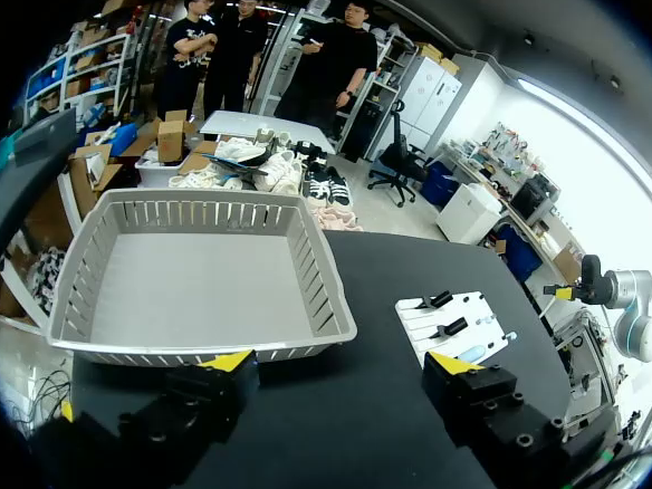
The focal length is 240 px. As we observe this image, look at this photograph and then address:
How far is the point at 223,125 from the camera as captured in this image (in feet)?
4.036

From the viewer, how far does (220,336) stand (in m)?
0.249

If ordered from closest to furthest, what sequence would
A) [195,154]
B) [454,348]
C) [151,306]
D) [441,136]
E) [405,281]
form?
[151,306] < [454,348] < [405,281] < [195,154] < [441,136]

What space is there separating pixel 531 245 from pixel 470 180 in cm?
140.9

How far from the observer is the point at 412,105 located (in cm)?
277.6

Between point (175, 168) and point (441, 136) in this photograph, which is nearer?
point (175, 168)

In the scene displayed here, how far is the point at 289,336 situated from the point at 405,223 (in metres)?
2.258

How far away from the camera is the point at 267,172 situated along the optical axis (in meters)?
0.866

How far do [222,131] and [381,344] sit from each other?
1.354m

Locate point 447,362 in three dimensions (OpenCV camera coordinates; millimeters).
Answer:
(56, 54, 89)

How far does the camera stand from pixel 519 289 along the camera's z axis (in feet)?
2.118

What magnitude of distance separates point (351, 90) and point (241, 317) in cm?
193.4

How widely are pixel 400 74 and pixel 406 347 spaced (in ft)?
11.505

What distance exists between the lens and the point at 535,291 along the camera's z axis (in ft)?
6.959

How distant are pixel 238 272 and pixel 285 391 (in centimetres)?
17.8

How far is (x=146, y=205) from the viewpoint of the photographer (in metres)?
0.280

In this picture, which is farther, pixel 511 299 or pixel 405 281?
pixel 511 299

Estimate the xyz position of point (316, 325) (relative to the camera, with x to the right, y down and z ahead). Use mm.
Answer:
(-13, 102, 287)

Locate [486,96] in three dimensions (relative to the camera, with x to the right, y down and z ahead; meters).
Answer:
(2.511, -2.527, 2.614)

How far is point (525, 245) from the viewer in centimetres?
205.7

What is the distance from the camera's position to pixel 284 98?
169.4cm

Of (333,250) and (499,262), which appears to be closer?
(333,250)

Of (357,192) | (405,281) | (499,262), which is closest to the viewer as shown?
(405,281)
